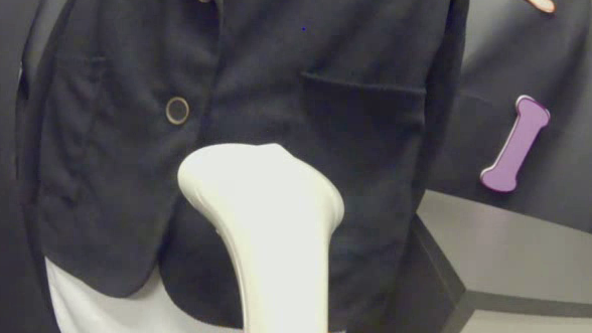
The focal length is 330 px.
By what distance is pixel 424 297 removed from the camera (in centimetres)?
21.4

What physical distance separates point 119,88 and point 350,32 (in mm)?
195

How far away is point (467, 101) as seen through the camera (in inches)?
27.03

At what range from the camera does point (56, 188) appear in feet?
0.859

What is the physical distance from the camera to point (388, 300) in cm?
27.3

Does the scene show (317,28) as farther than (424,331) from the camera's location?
Yes

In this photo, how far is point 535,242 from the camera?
295 mm

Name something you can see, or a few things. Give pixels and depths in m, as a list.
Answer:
- white garment steamer (273, 285): 0.120 m
- black jacket (253, 72): 0.236 m
- grey cabinet (545, 296): 0.162 m
- white shirt (122, 324): 0.259 m

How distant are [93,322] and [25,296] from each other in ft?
3.105

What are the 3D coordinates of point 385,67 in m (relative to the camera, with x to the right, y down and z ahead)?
(0.064, -0.085, 0.228)

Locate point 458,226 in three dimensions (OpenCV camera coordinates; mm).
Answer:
(163, 63, 296)

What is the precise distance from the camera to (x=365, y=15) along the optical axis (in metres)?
0.230

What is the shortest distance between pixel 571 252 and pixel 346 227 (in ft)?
1.041

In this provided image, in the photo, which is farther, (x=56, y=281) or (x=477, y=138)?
(x=477, y=138)

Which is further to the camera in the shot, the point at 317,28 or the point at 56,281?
the point at 56,281

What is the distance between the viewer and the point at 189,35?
240 millimetres

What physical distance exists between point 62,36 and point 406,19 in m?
0.332

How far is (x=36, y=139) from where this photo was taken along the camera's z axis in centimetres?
28.2
